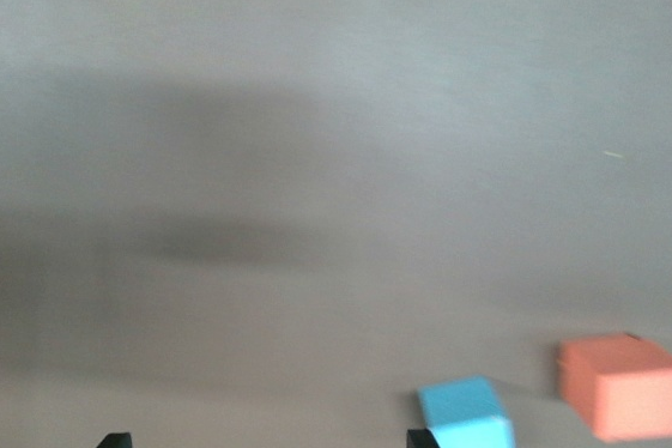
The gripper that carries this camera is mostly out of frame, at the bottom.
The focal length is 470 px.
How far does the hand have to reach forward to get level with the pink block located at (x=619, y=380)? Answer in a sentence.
The pink block located at (x=619, y=380) lies ahead of the gripper tips, along the gripper axis, by 7 inches.
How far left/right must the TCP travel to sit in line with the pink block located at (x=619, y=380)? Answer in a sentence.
The side-to-side move that centers the gripper on the pink block located at (x=619, y=380) is 10 inches right.
